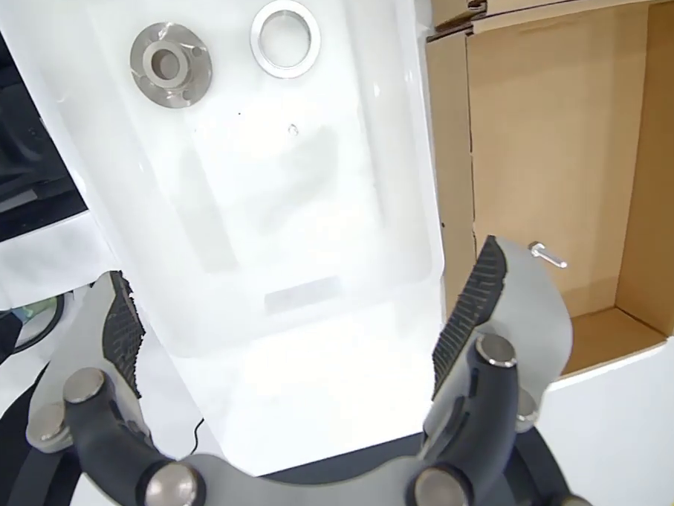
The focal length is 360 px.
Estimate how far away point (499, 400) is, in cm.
7.1
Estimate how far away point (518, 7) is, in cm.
20.4
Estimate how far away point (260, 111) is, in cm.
27.6
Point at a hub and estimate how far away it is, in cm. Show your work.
Pixel: (172, 65)
Edge pixels: (134, 79), (207, 51)
Size in the image = √((207 - 134)² + (79 - 51)²) = 78 px
Physical size ≈ 5.6 cm
Depth = focal length · physical size / size in the image = 360 · 5.6 / 78 = 25.8 cm
